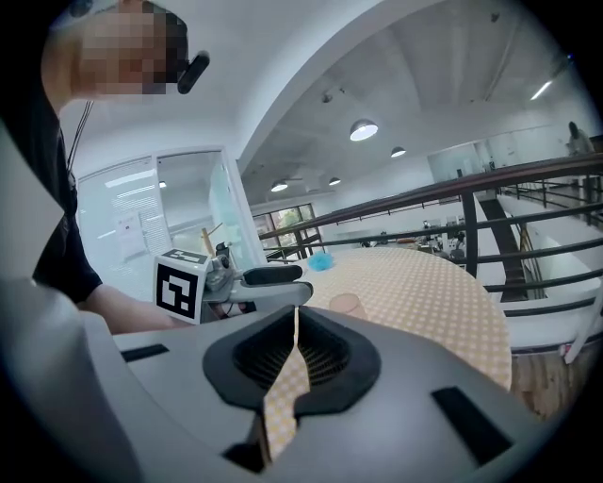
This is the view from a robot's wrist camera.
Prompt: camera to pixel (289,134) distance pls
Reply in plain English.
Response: Depth: 138.3 inches.

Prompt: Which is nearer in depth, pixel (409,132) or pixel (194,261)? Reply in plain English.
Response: Pixel (194,261) is the nearer one.

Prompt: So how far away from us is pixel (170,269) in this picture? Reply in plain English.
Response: Close to 4.7 inches.

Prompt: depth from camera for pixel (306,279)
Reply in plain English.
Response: That's 23.6 inches.

